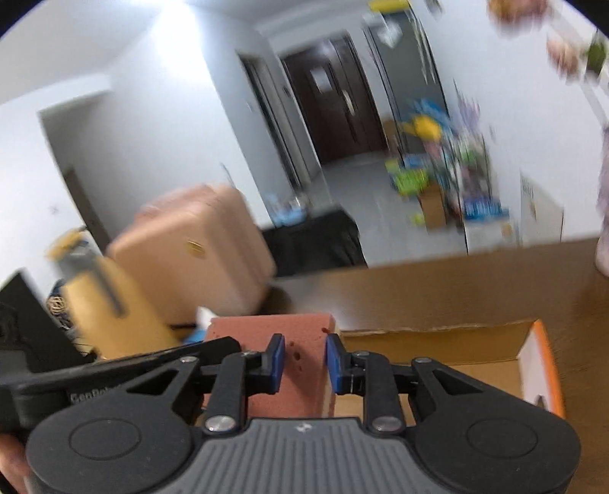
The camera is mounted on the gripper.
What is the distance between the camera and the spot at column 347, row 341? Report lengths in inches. around 13.2in
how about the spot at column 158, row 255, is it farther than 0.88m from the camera no
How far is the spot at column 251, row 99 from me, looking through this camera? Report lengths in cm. around 272.2cm
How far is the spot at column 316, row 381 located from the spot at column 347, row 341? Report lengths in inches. around 8.1in
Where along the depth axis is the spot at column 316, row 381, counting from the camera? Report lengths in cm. around 13.7cm
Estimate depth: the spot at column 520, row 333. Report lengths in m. around 0.244m
